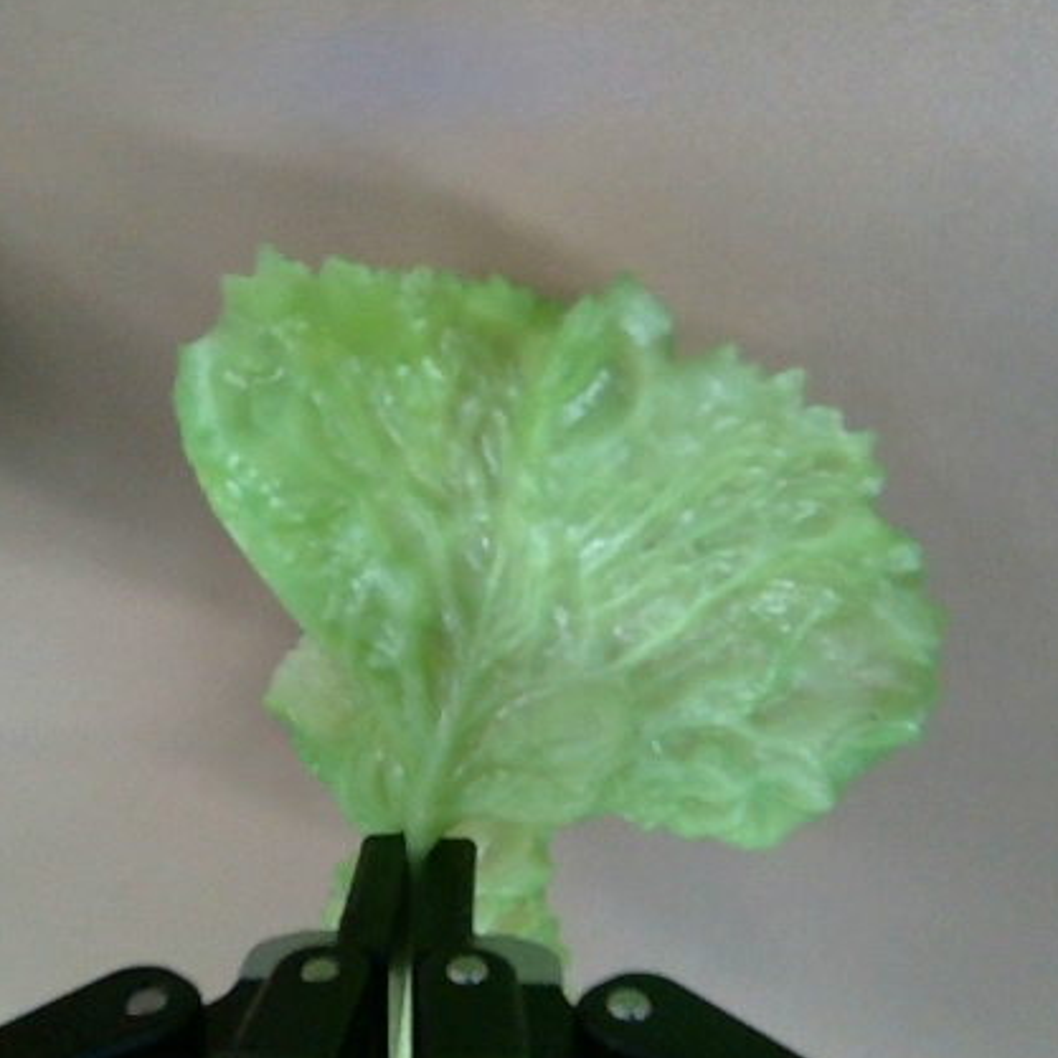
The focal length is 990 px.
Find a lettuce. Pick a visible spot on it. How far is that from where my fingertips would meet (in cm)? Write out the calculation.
Where the fingertips would meet: pixel (424, 899), depth ≈ 16.4 cm
Lettuce: pixel (592, 574), depth ≈ 16.1 cm
Ahead = object depth - fingertip depth = 16.1 - 16.4 = -0.3 cm
Right of the fingertips ≈ 2.8 cm
Down from the fingertips ≈ -5.4 cm
Distance = sqrt(ahead^2 + right^2 + down^2) = sqrt((-0.3)^2 + 2.8^2 + (-5.4)^2) = 6.1 cm
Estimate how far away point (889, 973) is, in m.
0.266
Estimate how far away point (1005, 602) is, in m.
0.201
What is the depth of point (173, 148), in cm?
17.5
